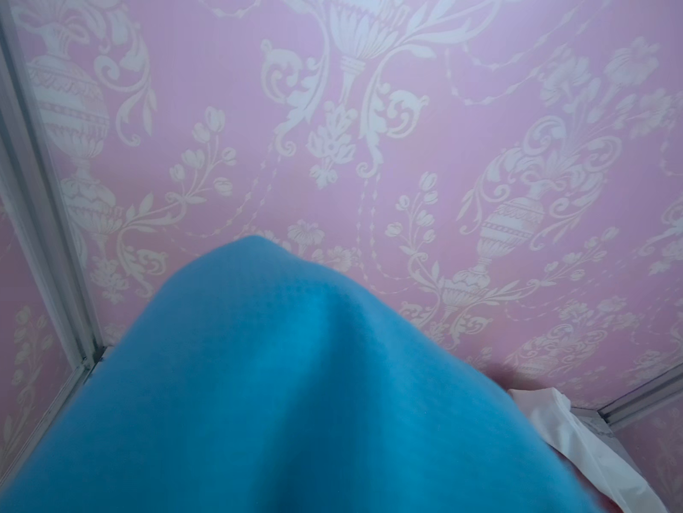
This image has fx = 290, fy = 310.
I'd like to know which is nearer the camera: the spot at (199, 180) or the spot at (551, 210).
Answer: The spot at (199, 180)
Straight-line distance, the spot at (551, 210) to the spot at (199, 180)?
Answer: 46.8cm
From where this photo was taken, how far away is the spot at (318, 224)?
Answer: 39.6cm
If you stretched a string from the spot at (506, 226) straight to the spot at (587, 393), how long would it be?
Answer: 59.8cm
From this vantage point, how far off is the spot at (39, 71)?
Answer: 26.5cm
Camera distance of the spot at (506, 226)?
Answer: 42.0cm
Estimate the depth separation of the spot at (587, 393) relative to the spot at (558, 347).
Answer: 12.9cm
